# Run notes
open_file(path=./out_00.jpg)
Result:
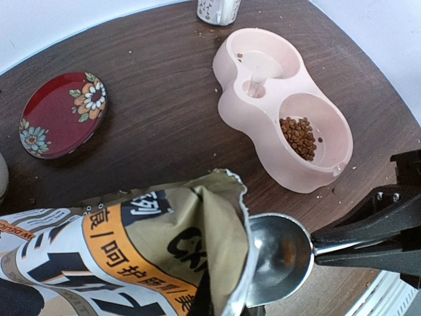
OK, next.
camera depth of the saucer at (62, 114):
28.1 cm
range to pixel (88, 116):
28.6 cm
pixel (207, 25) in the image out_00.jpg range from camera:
40.7 cm
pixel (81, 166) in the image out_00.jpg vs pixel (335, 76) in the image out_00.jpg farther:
pixel (335, 76) in the image out_00.jpg
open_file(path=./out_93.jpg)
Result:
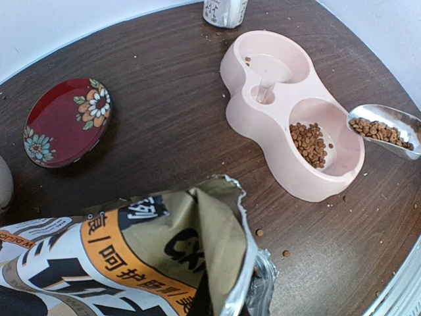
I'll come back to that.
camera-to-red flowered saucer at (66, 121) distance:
28.1 cm
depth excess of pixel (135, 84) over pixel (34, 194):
8.2 cm
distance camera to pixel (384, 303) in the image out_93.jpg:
24.2 cm
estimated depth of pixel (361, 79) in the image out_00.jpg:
43.8 cm
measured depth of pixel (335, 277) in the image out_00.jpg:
26.7 cm
